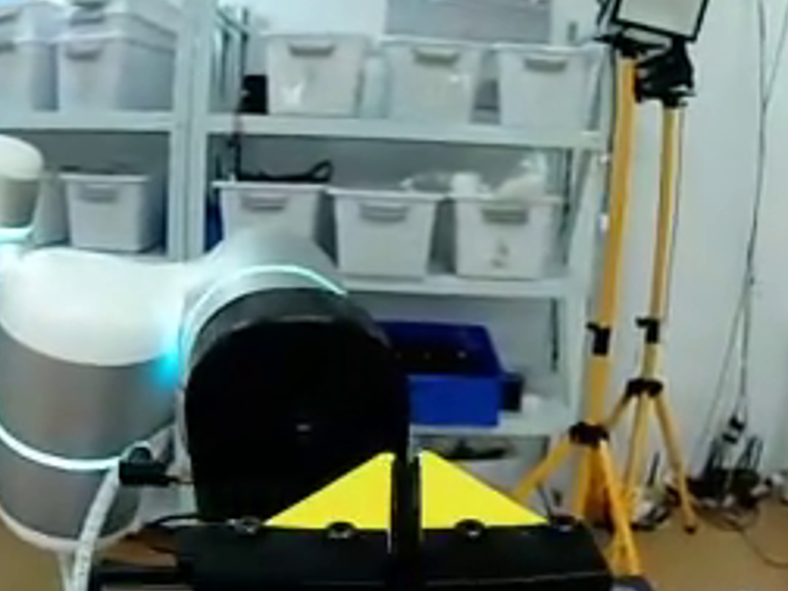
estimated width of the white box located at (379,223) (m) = 0.238
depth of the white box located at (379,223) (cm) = 171.8
